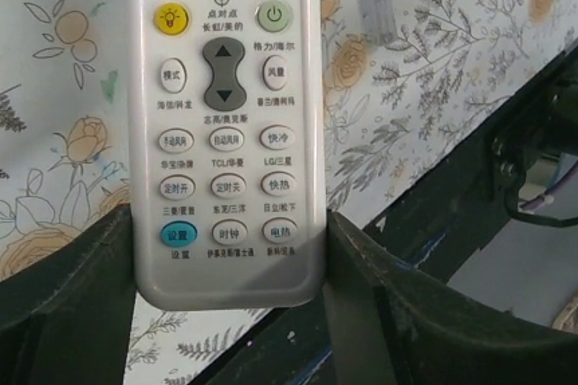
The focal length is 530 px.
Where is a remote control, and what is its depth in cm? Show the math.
Location: (220, 71)
Edge pixels: (131, 71), (320, 65)
Size in pixels = √((320 − 131)² + (71 − 65)²) = 189 px
True size ≈ 4.6 cm
Distance = focal length × true size / size in pixels = 530 × 4.6 / 189 = 12.9 cm
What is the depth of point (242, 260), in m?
0.129
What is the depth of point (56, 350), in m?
0.079
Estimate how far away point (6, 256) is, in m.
0.202
